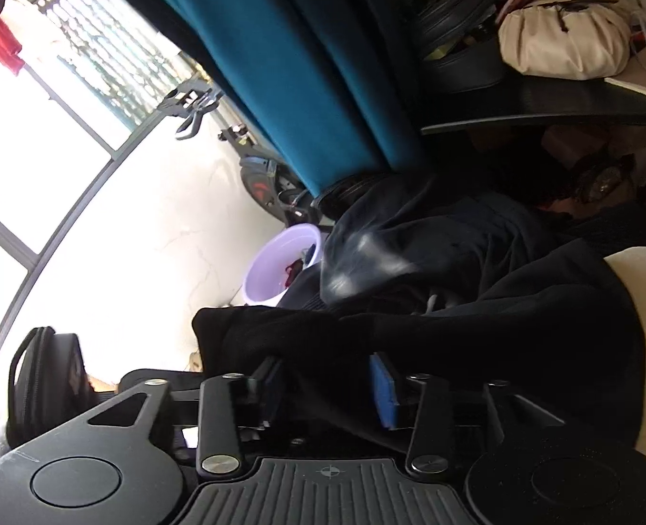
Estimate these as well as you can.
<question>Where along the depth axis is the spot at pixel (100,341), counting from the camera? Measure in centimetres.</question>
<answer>159.8 cm</answer>
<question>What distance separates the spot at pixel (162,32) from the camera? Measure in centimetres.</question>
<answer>38.5 cm</answer>
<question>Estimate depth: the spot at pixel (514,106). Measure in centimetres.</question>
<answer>41.3 cm</answer>
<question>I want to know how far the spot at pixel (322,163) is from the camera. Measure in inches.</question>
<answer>23.6 in</answer>
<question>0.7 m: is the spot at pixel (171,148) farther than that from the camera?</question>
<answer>yes</answer>
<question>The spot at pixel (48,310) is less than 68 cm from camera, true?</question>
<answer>no</answer>
